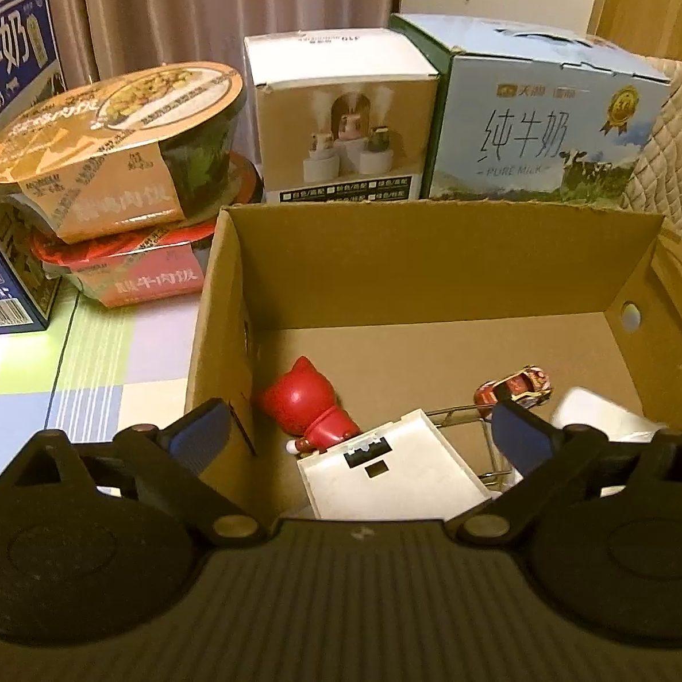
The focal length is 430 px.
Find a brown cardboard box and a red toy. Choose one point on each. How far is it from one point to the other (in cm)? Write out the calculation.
Brown cardboard box: at (501, 286), depth ≈ 32.8 cm
Red toy: at (300, 400), depth ≈ 26.6 cm
Difference across the image ≈ 16.7 cm
Depth difference = 32.8 − 26.6 = 6.2 cm
Total distance = √(difference across the image² + depth difference²) = √(16.7² + 6.2²) = 17.8 cm
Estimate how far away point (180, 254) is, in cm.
30.1
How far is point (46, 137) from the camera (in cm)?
22.0
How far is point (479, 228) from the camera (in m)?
0.275
